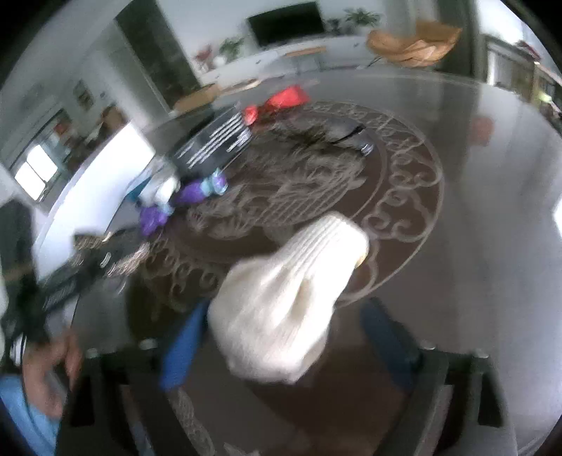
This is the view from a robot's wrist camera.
[request] Tell me by how much point <463, 164> is farther from the camera than the point at pixel <299, 274>. Use a full sentence.
[reply] Point <463, 164> is farther from the camera than the point at pixel <299, 274> by 5.6 cm.
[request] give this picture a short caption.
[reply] gripper over a cream fabric item on a dark table
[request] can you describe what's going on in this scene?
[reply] a gripper is reaching over a dark, shiny table with a decorative round pattern, and a cream-colored fabric item sits right in front of it. further back there's a cluster of small items, including something purple, something black and something red. the blurry background looks like a bright living space with a dark screen and some plants.
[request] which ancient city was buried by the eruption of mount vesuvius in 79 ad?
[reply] pompeii was buried by that eruption, along with nearby herculaneum.
